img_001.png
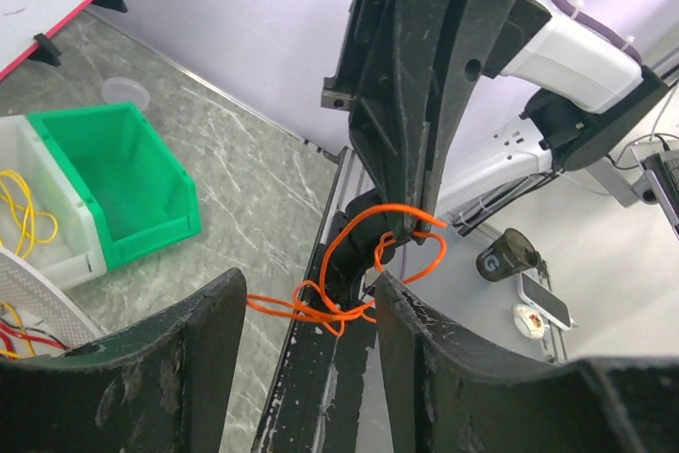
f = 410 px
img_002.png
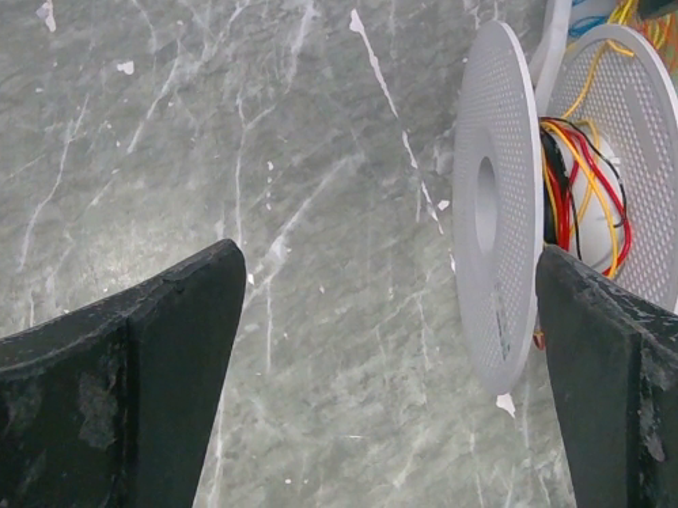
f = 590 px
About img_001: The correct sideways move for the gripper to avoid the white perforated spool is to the right.
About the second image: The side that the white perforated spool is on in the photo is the right.
